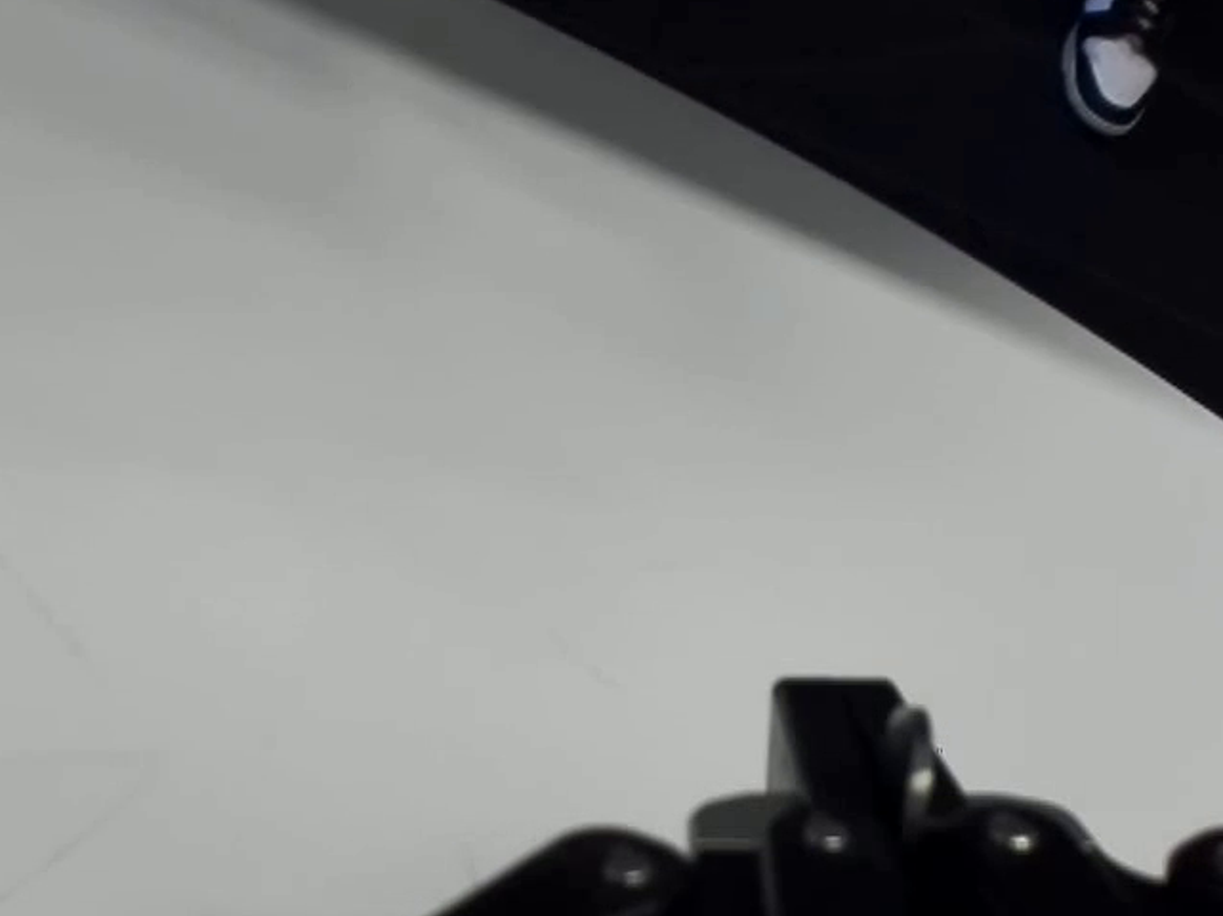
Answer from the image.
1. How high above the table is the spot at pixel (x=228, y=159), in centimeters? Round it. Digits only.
0
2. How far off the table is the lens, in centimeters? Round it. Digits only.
22
